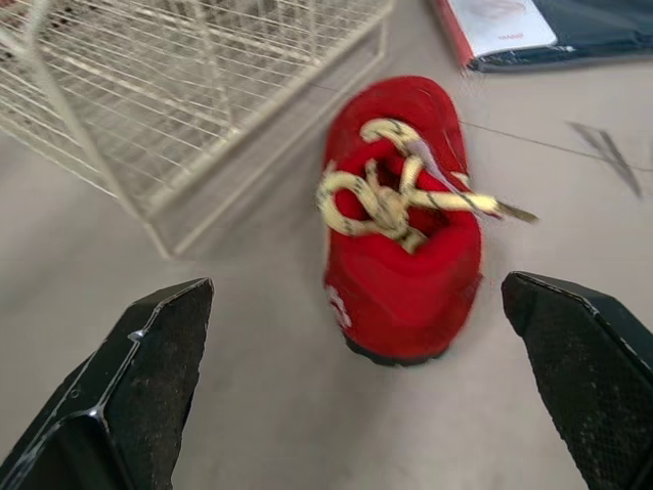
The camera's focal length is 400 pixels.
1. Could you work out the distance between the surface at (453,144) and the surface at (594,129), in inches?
Best guess: 3.8 in.
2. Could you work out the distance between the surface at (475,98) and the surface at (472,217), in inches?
Best guess: 5.8 in.
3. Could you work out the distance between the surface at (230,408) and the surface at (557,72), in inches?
Best guess: 11.2 in.
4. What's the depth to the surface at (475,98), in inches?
I'd estimate 10.0 in.
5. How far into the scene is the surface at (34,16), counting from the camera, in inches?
Somewhere near 4.3 in.
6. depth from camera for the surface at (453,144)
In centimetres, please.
Looks like 20.2 cm.
